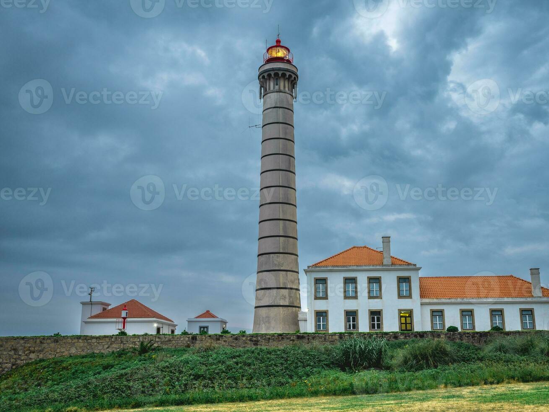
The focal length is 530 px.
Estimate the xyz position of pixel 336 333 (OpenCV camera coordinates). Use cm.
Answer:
(296, 607, 2523)

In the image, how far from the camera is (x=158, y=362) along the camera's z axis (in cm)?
2070

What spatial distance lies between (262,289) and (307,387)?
16778 mm

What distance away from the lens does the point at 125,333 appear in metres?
28.2

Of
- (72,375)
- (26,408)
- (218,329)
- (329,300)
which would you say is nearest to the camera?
(26,408)

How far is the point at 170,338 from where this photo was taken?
25904 millimetres

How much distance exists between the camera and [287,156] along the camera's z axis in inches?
1352

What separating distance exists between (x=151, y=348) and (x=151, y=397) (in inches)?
379

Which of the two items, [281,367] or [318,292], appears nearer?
[281,367]

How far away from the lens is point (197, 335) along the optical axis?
25981 millimetres

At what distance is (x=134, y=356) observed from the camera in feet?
78.7

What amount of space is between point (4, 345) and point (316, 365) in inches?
666

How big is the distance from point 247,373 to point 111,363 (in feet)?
24.6

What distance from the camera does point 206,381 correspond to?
17.6 meters

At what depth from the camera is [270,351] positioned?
21.6 m

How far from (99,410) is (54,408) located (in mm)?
1559

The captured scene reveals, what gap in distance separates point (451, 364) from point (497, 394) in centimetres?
683

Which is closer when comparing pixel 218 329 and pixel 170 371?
pixel 170 371

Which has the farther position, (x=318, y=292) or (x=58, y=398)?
(x=318, y=292)

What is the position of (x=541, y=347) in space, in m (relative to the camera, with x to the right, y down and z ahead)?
(10.28, 5.45, 20.21)

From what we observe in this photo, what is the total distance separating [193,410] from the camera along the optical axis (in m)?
12.8

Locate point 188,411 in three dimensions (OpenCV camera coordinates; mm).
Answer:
(-2018, 4849, 12580)

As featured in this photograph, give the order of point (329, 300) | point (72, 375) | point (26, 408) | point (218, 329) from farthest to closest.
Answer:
point (218, 329) > point (329, 300) > point (72, 375) > point (26, 408)
